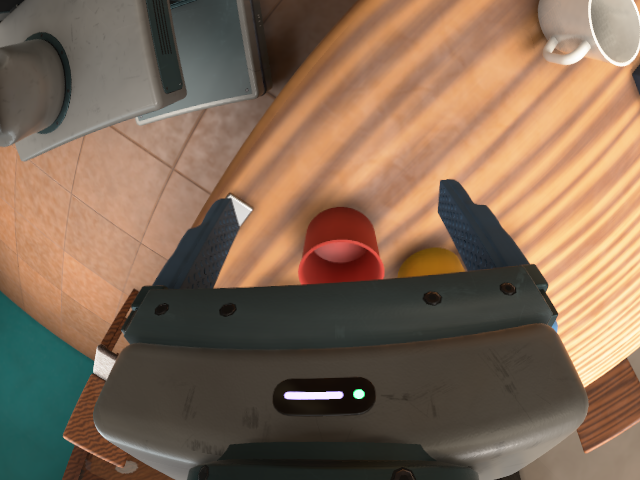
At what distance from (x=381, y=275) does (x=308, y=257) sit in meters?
0.100

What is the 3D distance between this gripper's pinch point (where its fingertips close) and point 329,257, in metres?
0.271

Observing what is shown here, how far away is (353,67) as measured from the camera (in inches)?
11.39

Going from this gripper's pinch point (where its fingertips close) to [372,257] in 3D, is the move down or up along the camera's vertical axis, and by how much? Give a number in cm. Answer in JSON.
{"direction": "down", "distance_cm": 4.2}

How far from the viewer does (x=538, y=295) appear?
2.50 inches

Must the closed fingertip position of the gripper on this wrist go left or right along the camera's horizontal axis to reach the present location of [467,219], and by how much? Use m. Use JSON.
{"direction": "right", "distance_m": 0.053}

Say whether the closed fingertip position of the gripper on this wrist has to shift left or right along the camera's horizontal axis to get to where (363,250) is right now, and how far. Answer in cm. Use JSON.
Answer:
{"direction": "right", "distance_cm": 5.1}

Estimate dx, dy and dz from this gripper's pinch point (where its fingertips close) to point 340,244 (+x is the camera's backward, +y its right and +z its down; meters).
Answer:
(-0.254, 0.019, 0.025)

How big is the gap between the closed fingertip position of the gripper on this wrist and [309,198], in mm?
223

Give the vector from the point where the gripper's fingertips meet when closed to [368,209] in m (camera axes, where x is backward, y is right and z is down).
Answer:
(-0.225, 0.053, -0.019)

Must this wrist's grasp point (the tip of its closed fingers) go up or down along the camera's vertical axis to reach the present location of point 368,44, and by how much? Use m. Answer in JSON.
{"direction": "up", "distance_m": 0.183}

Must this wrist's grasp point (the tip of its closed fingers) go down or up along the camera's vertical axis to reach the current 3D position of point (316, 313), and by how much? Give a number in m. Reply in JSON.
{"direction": "down", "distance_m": 0.036}

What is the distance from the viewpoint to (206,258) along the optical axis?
12.7cm

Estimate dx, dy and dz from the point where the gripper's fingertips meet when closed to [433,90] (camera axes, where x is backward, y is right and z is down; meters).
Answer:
(-0.134, 0.116, -0.144)

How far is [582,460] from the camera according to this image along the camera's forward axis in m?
1.536

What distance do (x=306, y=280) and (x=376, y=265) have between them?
8.6 centimetres

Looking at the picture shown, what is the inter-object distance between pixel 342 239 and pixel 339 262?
11.7 centimetres

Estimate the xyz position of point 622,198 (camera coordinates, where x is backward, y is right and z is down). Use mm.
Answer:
(-341, 511, -70)

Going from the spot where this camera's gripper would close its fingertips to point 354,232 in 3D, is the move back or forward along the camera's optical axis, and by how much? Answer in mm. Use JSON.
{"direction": "forward", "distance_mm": 176}

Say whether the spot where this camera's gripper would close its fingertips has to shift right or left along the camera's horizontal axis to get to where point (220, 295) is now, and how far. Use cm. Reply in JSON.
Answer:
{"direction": "left", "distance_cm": 3.5}
